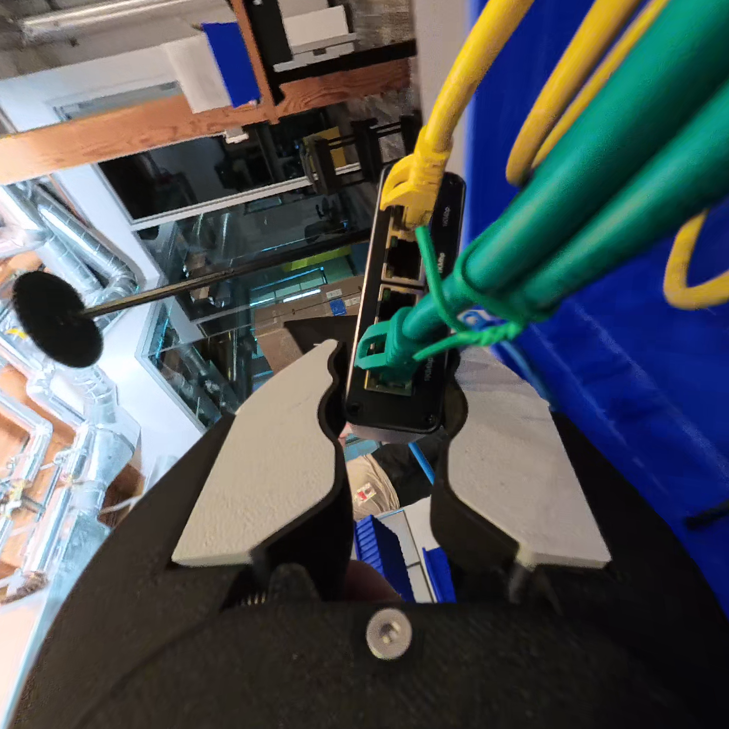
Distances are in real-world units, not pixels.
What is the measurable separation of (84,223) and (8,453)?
1.990 m

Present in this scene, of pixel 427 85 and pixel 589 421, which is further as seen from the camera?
pixel 427 85

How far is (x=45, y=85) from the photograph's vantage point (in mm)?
2974

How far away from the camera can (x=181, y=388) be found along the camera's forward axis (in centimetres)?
434.9

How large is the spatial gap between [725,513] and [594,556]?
0.110m

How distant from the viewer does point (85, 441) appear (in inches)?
110.76

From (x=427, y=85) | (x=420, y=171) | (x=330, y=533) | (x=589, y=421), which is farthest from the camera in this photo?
(x=427, y=85)

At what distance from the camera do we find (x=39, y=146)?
212.6 centimetres

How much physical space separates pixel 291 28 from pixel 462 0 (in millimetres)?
3641

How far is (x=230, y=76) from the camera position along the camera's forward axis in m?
1.245

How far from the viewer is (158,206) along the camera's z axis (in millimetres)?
3814

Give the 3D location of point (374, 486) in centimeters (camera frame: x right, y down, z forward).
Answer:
(5.1, 53.8, 163.5)

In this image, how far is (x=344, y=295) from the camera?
12.516 ft

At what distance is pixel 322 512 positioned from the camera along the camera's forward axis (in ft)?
0.227

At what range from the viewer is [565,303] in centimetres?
19.4

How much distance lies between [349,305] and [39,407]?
8.409 feet

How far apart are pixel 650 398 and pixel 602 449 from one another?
33mm

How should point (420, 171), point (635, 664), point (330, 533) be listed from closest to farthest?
point (635, 664) → point (330, 533) → point (420, 171)

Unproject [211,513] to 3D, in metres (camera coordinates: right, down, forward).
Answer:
(-0.027, 0.027, 0.070)

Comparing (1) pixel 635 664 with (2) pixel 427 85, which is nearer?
(1) pixel 635 664

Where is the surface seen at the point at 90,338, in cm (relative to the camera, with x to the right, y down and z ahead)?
(-115.9, -10.5, 170.3)

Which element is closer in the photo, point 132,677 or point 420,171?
point 132,677

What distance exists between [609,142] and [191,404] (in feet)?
16.023
